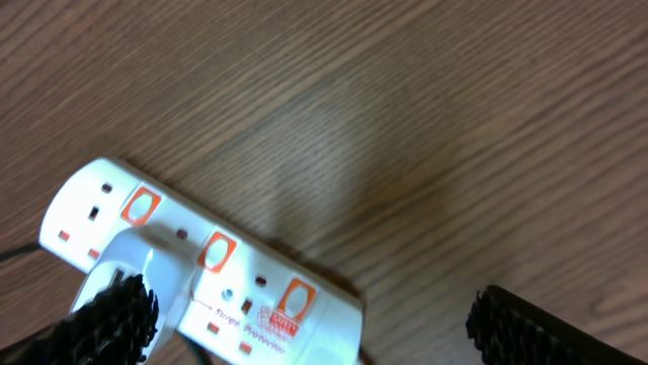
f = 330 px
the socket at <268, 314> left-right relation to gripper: left
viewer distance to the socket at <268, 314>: 19.0 cm
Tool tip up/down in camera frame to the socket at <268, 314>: down
